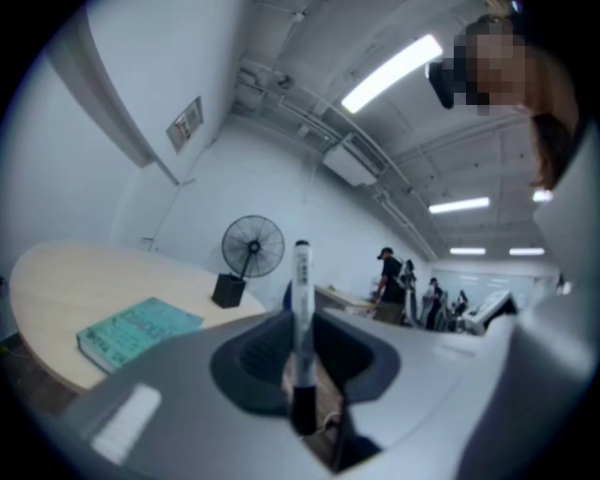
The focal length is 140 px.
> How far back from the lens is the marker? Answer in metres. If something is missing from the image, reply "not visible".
0.10 metres
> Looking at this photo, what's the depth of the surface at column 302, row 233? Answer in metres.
2.33 metres
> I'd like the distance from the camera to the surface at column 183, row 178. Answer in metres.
1.45 metres
